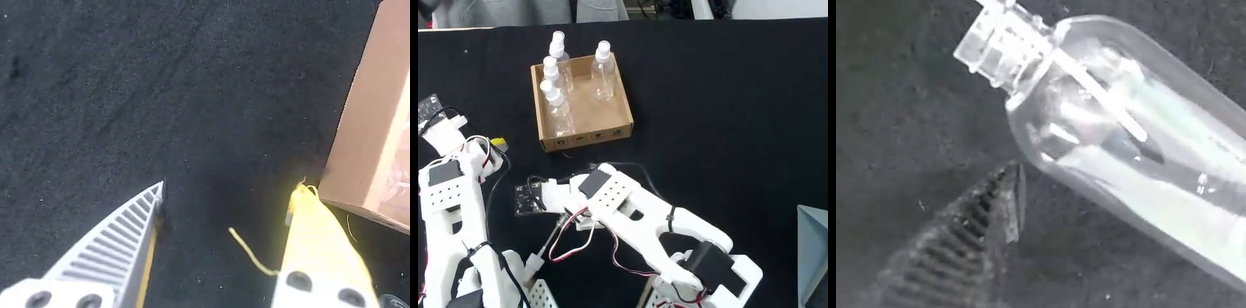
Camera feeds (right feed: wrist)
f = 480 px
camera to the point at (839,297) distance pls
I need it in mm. 166
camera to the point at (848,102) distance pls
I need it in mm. 138
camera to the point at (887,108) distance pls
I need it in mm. 140
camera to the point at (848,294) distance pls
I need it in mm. 166
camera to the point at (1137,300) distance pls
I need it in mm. 174
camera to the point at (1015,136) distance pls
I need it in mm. 141
